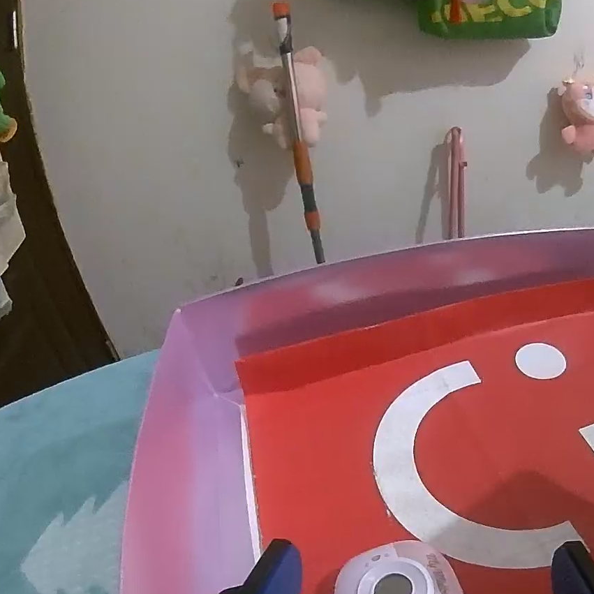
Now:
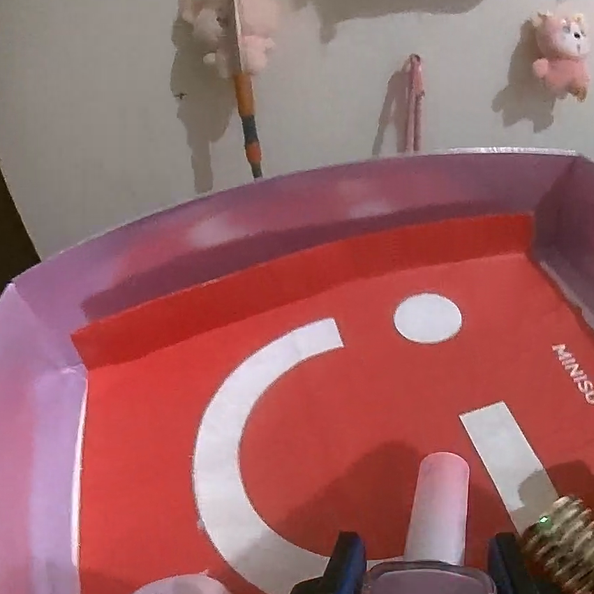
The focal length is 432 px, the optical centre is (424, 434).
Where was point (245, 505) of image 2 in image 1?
[428, 498]
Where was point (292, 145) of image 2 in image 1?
[347, 213]
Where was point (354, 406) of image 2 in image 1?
[500, 425]
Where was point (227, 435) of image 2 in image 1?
[400, 447]
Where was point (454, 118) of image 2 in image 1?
[494, 186]
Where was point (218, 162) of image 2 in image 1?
[275, 228]
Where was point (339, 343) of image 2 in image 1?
[477, 379]
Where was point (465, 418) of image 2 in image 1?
[582, 431]
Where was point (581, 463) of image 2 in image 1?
out of view
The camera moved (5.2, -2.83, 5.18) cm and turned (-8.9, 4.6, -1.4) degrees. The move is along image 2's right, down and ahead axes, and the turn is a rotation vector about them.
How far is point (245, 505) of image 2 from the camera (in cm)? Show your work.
Same point in image 1: (428, 498)
Lens distortion: too large to triangulate
Depth: about 15.0 cm
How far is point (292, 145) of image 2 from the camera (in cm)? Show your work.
Same point in image 1: (347, 213)
Lens distortion: too large to triangulate
Depth: about 83.0 cm
